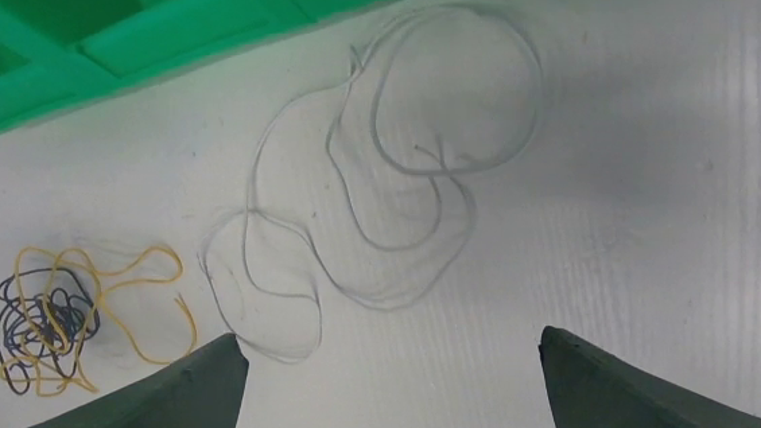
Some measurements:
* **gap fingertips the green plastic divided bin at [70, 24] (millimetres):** 199
